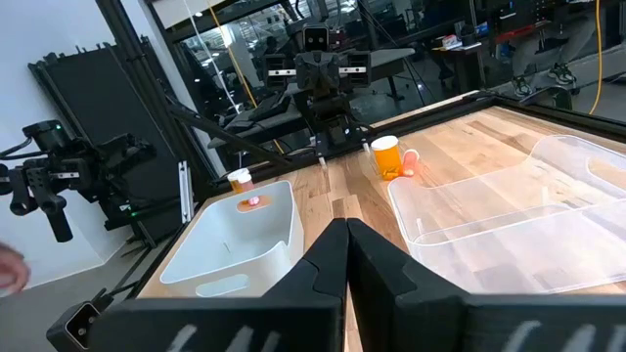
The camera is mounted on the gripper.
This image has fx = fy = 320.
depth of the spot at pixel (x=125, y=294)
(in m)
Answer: 0.49 m.
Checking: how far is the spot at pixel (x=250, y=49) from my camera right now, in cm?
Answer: 342 cm.
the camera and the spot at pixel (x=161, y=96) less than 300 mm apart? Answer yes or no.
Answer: No.
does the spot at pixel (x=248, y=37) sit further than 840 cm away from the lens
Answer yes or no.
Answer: No.
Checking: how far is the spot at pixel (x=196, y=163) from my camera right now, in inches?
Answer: 30 in.
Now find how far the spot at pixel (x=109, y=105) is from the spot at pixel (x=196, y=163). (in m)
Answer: 2.02 m.
